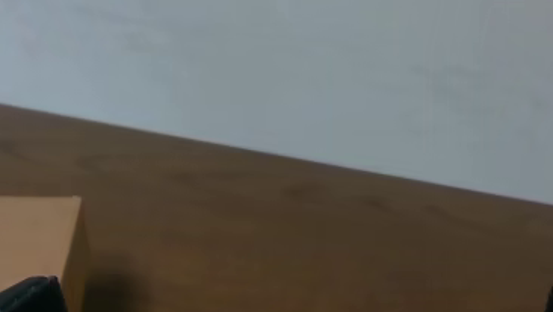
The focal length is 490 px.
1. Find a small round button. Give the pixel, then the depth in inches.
This photo doesn't show any small round button.
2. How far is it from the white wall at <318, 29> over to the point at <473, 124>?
Around 9.2 inches, point to point.
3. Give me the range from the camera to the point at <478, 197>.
It's about 24.8 inches away.
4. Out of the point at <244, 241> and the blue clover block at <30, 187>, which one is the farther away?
This photo doesn't show any blue clover block.
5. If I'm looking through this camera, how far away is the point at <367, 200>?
Depth: 22.8 inches.
